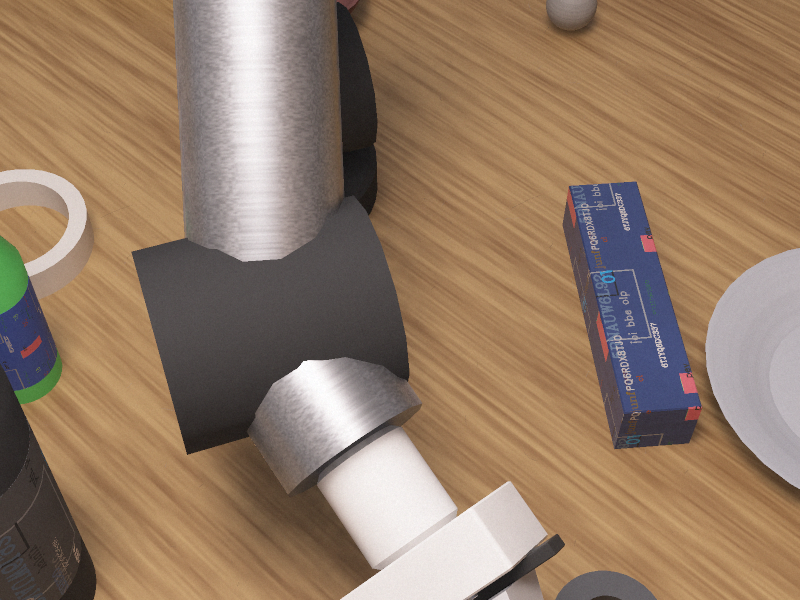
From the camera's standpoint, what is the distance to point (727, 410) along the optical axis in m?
0.70

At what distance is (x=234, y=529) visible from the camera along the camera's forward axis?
0.68m

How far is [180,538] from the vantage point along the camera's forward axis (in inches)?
26.47

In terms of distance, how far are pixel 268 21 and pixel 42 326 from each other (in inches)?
11.35

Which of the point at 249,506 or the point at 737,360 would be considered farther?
the point at 737,360

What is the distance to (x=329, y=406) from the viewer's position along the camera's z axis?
0.50m

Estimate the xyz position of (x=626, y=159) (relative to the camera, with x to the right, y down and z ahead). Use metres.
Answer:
(0.163, -0.101, 0.855)

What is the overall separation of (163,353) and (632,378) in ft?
1.02

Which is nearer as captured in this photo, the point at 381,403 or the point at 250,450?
the point at 381,403

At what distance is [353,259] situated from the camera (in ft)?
1.66

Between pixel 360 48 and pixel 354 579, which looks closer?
pixel 354 579

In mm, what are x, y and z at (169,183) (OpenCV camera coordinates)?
(-163, -82, 840)

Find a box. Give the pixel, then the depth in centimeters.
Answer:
(629, 318), 71.7 centimeters

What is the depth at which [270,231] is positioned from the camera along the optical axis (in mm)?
503

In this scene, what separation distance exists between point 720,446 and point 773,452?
3.4cm

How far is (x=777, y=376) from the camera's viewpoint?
2.412ft

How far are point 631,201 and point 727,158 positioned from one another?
12.3 centimetres

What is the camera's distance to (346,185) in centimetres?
79.1
